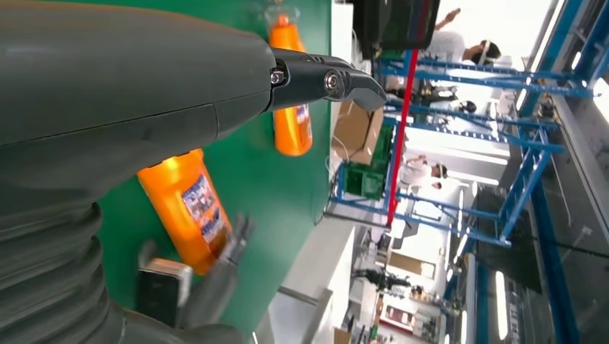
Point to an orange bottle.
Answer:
[189,210]

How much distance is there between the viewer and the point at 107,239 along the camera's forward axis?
0.368 meters

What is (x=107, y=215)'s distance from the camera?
1.187 ft
